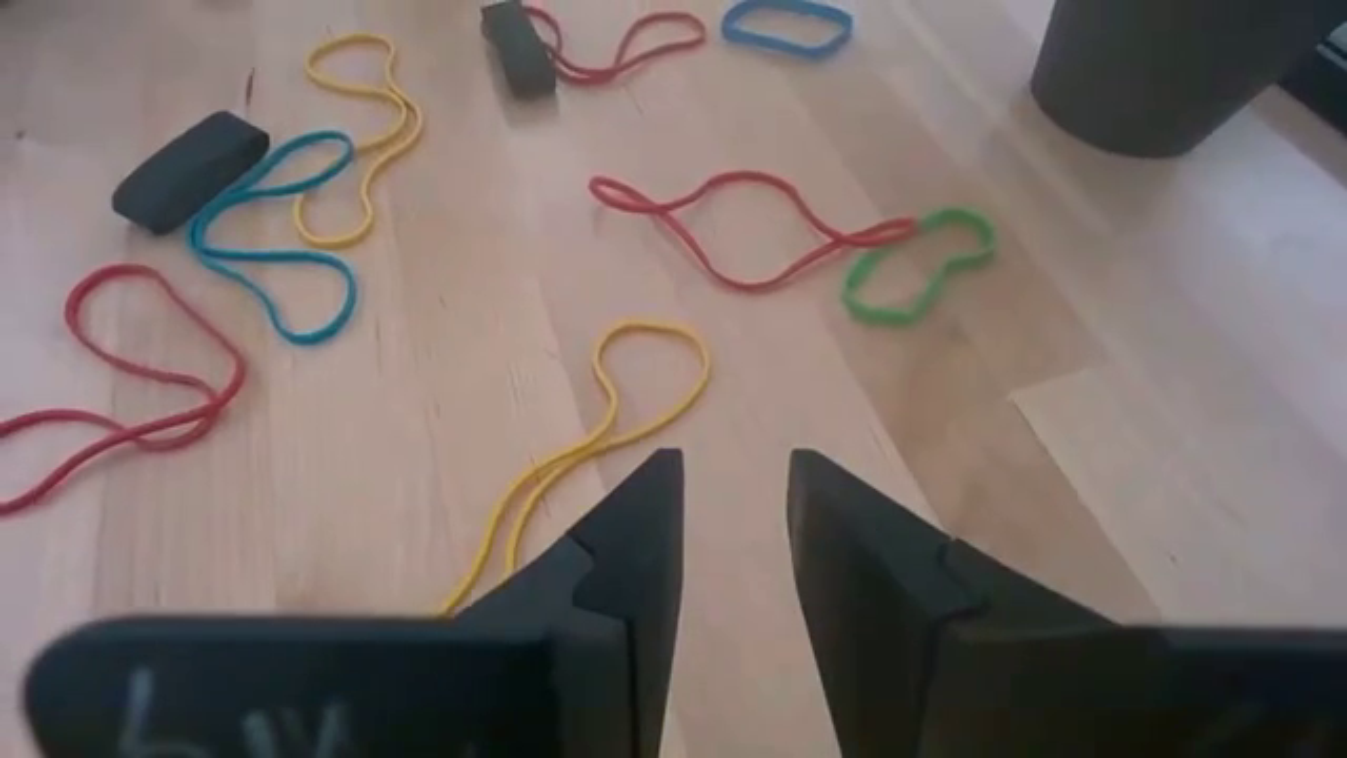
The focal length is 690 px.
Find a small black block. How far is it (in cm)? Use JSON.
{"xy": [184, 175], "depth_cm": 25.4}
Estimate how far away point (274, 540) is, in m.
0.194
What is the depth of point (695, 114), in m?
0.310
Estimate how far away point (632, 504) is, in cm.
8.3
